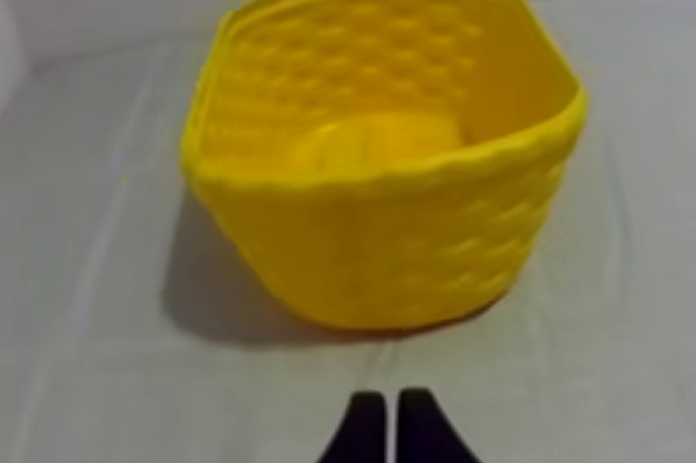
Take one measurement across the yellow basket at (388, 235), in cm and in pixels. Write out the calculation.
Real size ≈ 18.0 cm
Edges: (181, 150), (572, 150)
Size in the image = 572 - 181 = 391 px
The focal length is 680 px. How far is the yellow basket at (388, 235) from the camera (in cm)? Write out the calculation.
Depth = focal length · real size / size in the image = 680 · 18.0 / 391 = 31.3 cm
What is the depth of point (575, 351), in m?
0.35
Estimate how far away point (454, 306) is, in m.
0.35
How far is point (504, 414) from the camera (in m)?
0.33
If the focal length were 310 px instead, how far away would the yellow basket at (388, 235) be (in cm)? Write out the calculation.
Depth = focal length · real size / size in the image = 310 · 18.0 / 391 = 14.3 cm
